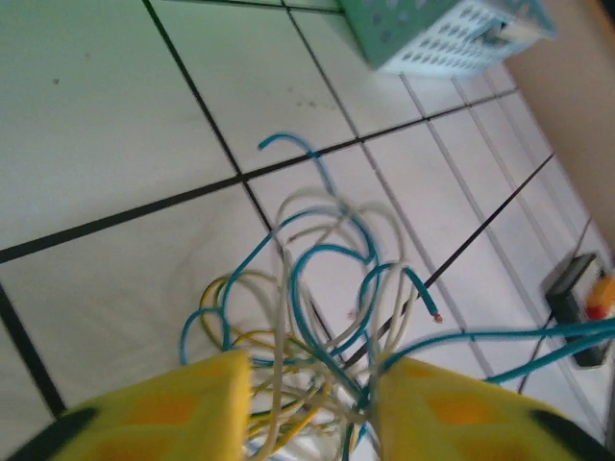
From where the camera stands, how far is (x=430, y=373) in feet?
0.257

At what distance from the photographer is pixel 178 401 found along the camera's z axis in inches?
2.82

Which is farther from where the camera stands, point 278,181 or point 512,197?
point 512,197

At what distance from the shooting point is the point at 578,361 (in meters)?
0.320

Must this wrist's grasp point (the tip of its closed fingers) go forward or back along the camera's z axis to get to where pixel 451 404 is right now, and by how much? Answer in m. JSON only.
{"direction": "back", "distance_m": 0.022}

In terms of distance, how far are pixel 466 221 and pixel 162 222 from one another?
0.233m

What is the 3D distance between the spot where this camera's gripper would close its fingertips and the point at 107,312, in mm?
74

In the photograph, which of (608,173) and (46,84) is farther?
(608,173)

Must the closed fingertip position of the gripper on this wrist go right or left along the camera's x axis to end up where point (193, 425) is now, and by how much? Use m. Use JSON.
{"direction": "left", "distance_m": 0.019}

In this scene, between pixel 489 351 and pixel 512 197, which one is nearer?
pixel 489 351

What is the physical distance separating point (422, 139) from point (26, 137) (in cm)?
25.4

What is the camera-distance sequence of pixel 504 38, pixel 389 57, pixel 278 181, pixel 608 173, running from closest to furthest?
pixel 278 181 → pixel 389 57 → pixel 504 38 → pixel 608 173

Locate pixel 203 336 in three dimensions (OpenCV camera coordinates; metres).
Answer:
(-0.038, 0.039, 0.140)

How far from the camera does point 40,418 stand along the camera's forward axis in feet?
0.344

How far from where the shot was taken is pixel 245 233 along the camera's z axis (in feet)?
0.549

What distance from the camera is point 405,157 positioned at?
273 millimetres

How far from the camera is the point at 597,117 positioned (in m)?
0.517

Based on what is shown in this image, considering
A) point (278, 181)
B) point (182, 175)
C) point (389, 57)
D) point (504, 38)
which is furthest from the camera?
point (504, 38)

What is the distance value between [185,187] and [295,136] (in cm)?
7.5

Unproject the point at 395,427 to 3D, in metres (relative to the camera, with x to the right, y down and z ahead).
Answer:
(0.019, 0.040, 0.078)

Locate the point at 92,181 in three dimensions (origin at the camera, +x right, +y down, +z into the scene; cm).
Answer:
(-7.6, -1.9, 13.6)

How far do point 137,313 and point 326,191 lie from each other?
116mm

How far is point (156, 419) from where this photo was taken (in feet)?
0.239

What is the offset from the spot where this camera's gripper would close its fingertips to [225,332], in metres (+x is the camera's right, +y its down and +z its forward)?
(-0.032, 0.004, 0.052)

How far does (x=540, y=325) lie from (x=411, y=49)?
241mm

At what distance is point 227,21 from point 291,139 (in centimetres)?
7.5

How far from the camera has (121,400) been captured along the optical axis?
2.66 inches
